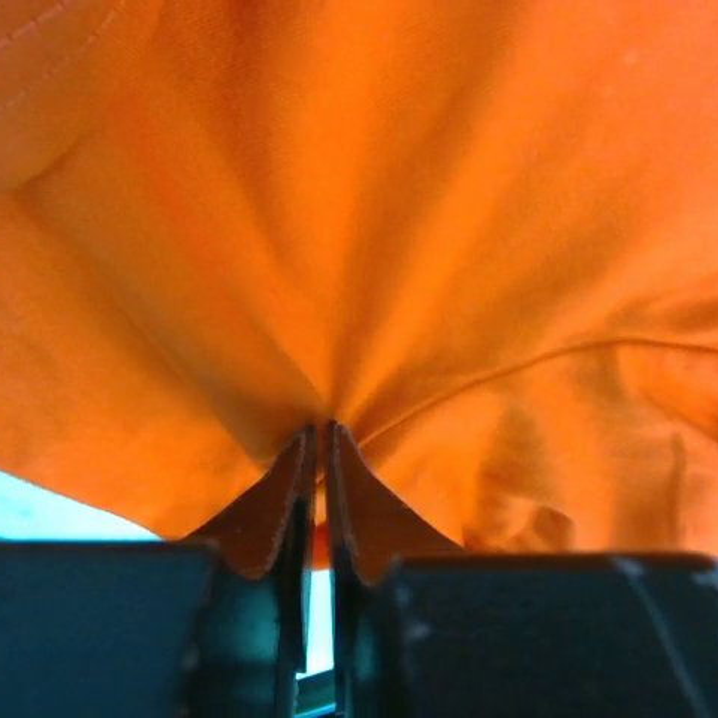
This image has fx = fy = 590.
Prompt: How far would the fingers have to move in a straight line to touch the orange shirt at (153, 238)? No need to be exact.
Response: 6 centimetres

